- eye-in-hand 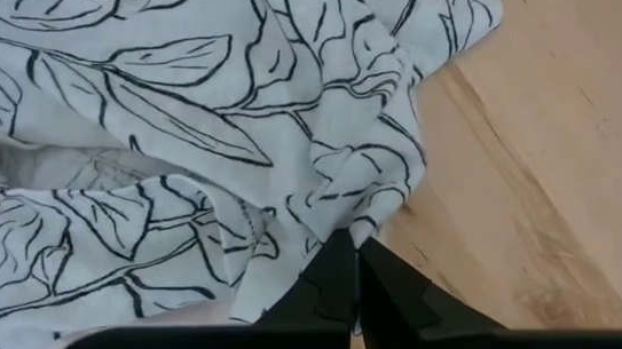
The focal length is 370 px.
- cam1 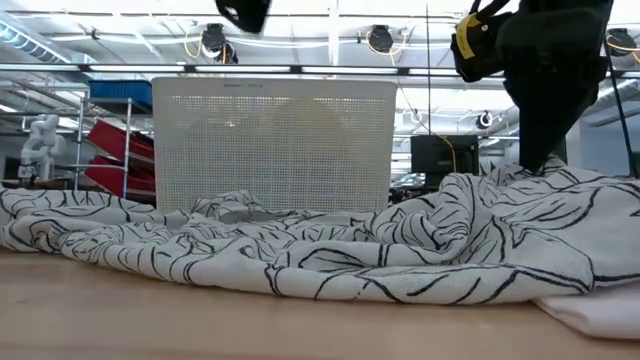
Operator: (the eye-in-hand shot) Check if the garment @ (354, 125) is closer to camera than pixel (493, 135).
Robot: Yes.
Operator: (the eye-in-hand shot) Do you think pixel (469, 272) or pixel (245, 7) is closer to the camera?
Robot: Pixel (245, 7).
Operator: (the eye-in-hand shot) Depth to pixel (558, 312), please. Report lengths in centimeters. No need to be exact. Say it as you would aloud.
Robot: Eighteen centimetres.
